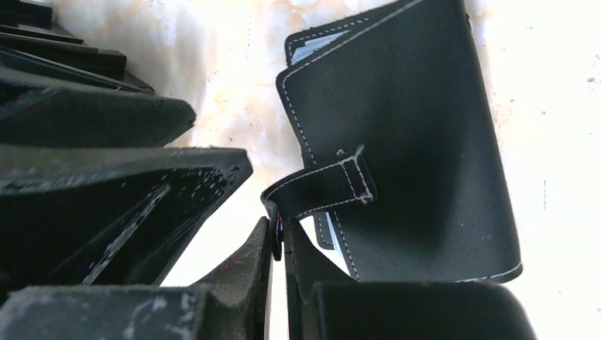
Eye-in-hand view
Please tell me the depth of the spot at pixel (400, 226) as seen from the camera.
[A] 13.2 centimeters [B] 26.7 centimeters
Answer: [A] 13.2 centimeters
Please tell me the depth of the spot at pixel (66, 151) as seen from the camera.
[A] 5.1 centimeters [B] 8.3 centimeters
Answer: [B] 8.3 centimeters
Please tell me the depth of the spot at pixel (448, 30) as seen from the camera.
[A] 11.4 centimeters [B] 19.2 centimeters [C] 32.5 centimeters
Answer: [A] 11.4 centimeters
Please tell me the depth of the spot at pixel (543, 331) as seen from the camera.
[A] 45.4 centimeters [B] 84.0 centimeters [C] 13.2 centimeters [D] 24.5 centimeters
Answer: [C] 13.2 centimeters
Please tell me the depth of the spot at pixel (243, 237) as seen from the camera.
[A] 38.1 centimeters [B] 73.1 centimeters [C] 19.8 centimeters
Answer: [C] 19.8 centimeters
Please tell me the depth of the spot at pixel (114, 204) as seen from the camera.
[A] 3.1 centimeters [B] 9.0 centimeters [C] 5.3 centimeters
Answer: [B] 9.0 centimeters
